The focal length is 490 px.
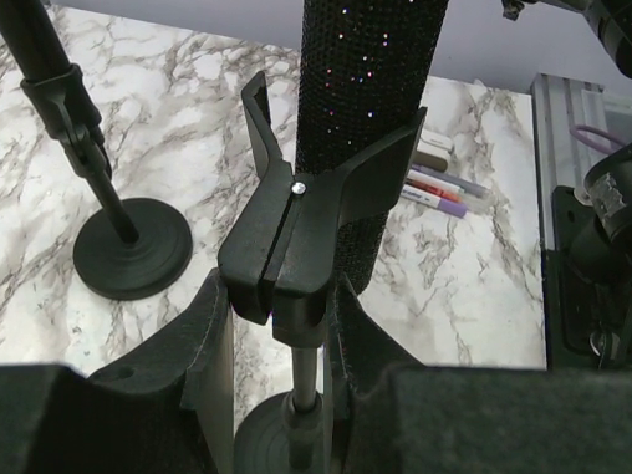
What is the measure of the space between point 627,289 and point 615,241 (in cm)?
7.9

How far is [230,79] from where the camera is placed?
24.97 inches

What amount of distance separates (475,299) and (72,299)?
382mm

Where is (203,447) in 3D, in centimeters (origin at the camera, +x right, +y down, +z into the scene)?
(-1.9, 3.6, 8.3)

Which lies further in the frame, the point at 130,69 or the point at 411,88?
the point at 130,69

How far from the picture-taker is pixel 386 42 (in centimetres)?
12.3

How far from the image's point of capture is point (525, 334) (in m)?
0.462

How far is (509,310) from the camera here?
0.474m

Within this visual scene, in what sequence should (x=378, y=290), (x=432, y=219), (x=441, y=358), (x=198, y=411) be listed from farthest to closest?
(x=432, y=219)
(x=378, y=290)
(x=441, y=358)
(x=198, y=411)

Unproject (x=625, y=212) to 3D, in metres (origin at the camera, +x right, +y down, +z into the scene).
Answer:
(0.251, -0.020, 0.396)

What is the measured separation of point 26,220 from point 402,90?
0.478 m

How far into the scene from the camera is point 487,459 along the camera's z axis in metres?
0.031

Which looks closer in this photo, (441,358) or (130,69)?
(441,358)

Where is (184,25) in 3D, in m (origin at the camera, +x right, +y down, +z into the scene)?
(-0.200, -0.323, 0.726)

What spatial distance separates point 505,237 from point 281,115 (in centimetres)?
29.9

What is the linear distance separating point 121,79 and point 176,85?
0.072 meters

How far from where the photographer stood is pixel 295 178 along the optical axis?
136mm

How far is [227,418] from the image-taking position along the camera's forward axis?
108mm

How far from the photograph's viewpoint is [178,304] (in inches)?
17.82

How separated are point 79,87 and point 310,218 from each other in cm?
30.4

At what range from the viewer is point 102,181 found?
38.2 cm

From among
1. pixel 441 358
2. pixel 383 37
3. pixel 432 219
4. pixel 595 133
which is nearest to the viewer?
pixel 383 37

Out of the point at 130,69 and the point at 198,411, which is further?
the point at 130,69
